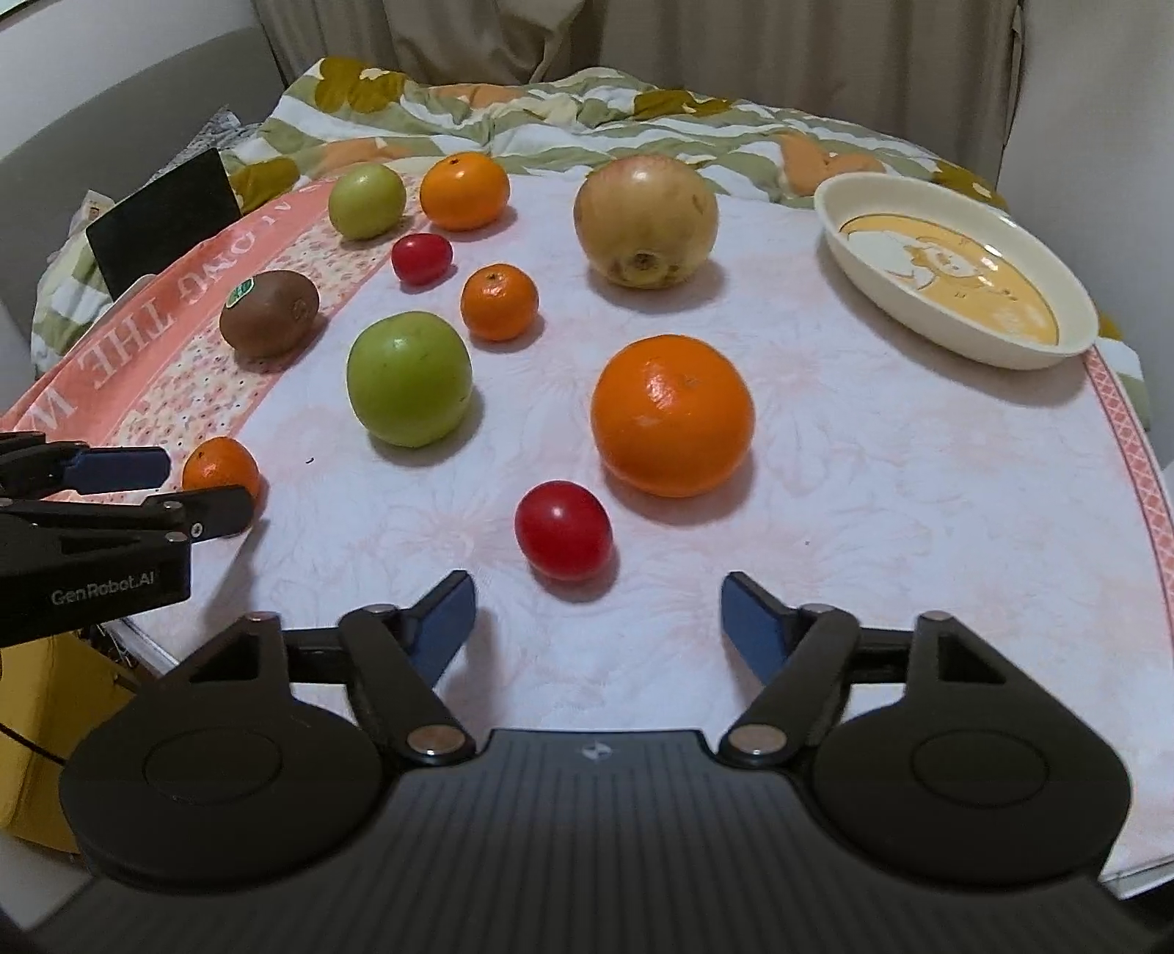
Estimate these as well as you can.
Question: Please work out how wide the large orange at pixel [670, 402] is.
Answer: 2.2 inches.

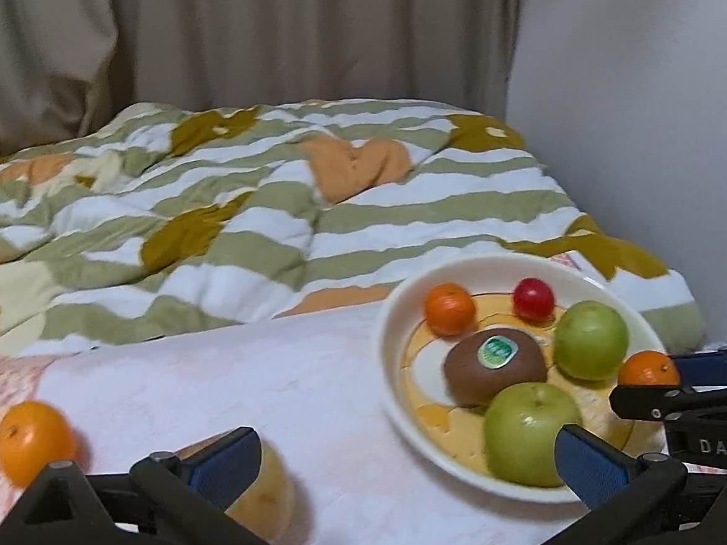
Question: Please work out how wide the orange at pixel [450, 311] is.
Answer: 1.4 inches.

